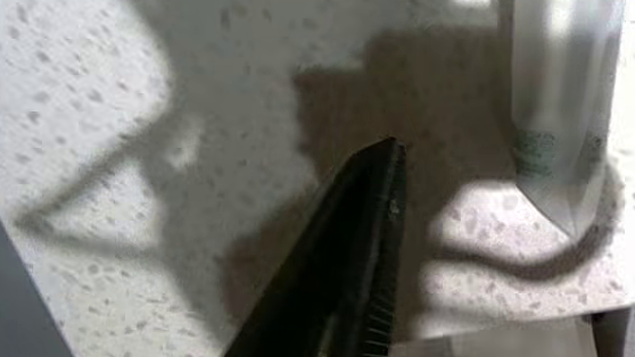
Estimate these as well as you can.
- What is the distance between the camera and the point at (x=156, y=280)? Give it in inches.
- 10.8 inches
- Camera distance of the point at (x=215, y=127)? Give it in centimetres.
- 24.4 centimetres
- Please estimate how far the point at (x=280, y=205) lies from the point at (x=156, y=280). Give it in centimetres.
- 5.5 centimetres
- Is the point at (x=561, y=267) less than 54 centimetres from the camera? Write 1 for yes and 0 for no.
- 1
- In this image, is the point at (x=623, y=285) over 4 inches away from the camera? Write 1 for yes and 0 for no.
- 1
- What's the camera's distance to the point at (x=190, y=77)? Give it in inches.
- 9.4 inches
